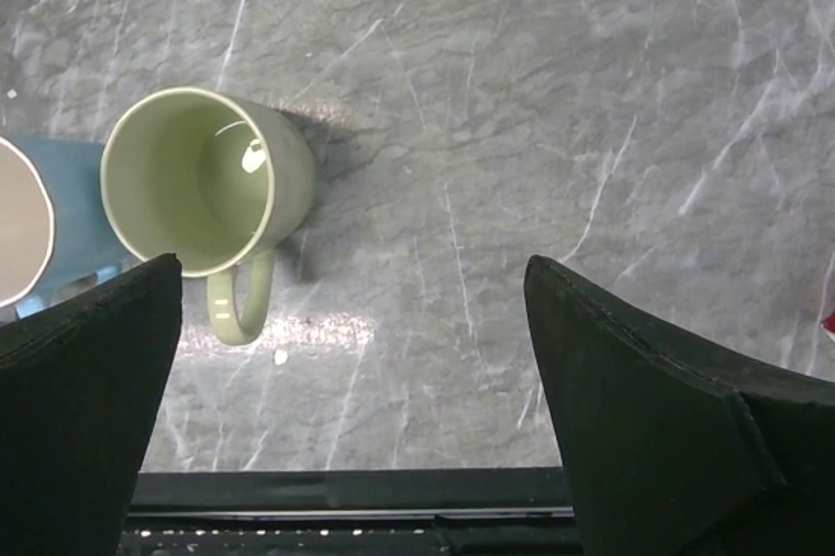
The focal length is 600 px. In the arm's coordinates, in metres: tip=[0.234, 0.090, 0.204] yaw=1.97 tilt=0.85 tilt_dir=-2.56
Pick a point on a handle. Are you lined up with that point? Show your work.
Handle: pixel (232, 329)
Going straight down, the gripper lands at: (435, 214)
Gap right in the picture ≈ -0.088 m
Gap up in the picture ≈ -0.052 m
Picture right, in the arm's axes = (cos(yaw), sin(yaw)) = (cos(1.97), sin(1.97)) = (-0.389, 0.921)
Picture up, in the arm's axes = (-sin(yaw), cos(yaw)) = (-0.921, -0.389)
Move = gap right × picture right + gap up × picture up = -0.088 × (-0.389, 0.921) + (-0.052) × (-0.921, -0.389) = (0.082, -0.061) m
Target = tip + move = (0.234, 0.090) + (0.082, -0.061) = (0.316, 0.029) m
Length of the move = √(0.082² + (-0.061)²) = 0.102 m
Lined up (within 0.02 m)? 0.102 ≥ 0.02, so no
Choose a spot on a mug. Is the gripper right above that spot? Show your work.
Mug: pixel (3, 223)
Going straight down, the gripper lands at: (435, 214)
Gap right in the picture ≈ -0.212 m
Gap up in the picture ≈ -0.003 m
Picture right, in the arm's axes = (cos(yaw), sin(yaw)) = (cos(1.97), sin(1.97)) = (-0.389, 0.921)
Picture up, in the arm's axes = (-sin(yaw), cos(yaw)) = (-0.921, -0.389)
Move = gap right × picture right + gap up × picture up = -0.212 × (-0.389, 0.921) + (-0.003) × (-0.921, -0.389) = (0.085, -0.194) m
Target = tip + move = (0.234, 0.090) + (0.085, -0.194) = (0.319, -0.104) m
Length of the move = √(0.085² + (-0.194)²) = 0.212 m
Lined up (within 0.02 m)? 0.212 ≥ 0.02, so no
